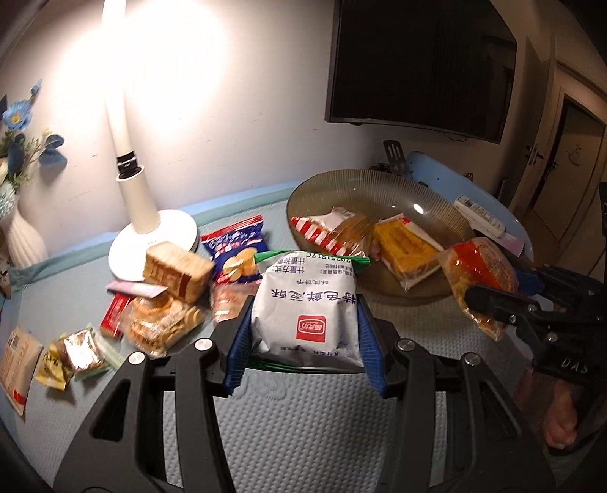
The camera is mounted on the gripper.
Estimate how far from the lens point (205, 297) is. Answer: 243 mm
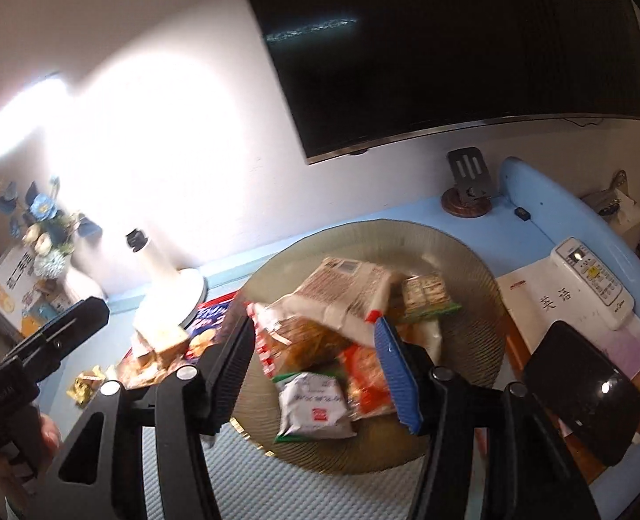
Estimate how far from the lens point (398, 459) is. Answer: 133 mm
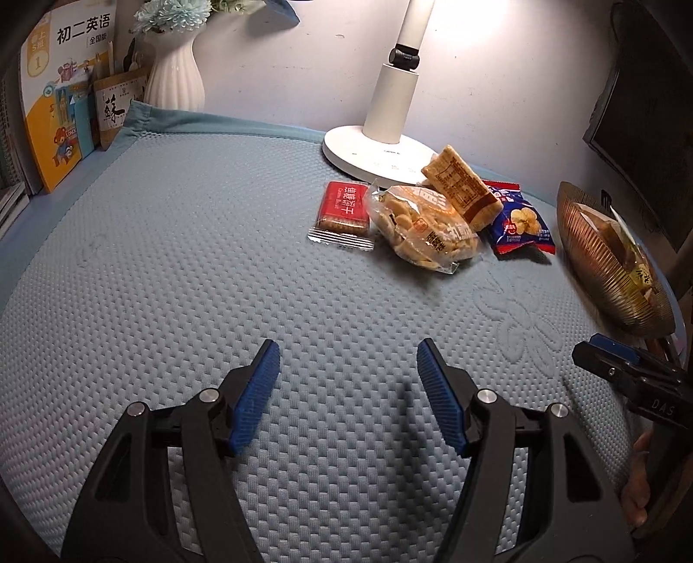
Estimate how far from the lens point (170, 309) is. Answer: 127 mm
